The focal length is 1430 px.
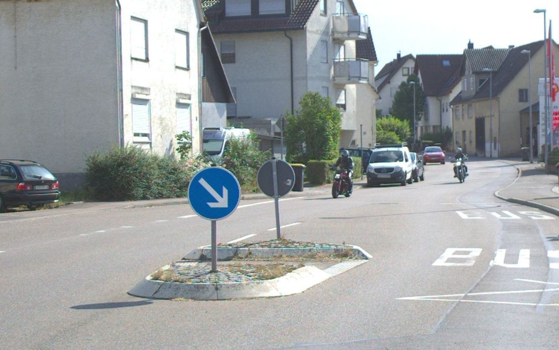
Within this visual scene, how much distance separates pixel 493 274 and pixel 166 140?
1250 inches

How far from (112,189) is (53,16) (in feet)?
21.6

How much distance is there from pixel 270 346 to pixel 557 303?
15.0 feet

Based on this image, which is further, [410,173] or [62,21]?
[410,173]

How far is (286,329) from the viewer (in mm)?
12957

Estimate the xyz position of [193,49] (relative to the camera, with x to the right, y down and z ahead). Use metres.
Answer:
(-3.22, -4.65, 53.62)

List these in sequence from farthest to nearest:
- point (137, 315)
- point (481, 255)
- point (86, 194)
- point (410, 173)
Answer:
point (410, 173), point (86, 194), point (481, 255), point (137, 315)

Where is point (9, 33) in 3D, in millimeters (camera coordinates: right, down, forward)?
(-8908, -4634, 47281)

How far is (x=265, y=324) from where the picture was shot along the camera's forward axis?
13275 mm

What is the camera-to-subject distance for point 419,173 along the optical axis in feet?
215

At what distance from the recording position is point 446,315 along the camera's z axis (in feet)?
46.1

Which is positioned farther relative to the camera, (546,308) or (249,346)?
(546,308)

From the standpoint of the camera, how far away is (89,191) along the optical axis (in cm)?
4668

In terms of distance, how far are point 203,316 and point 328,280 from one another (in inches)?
140

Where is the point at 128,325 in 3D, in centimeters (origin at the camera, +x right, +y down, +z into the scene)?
(-140, 139, 1326)

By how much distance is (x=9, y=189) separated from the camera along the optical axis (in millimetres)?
41284

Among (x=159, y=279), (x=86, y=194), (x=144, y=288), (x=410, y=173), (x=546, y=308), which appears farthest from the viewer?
(x=410, y=173)

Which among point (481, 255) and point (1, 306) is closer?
point (1, 306)

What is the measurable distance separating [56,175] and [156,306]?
88.0 ft

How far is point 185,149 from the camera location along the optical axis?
52.0 metres

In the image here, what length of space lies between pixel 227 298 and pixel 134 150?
2990cm

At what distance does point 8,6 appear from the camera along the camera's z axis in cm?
4725

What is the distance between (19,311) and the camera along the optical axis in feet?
47.1
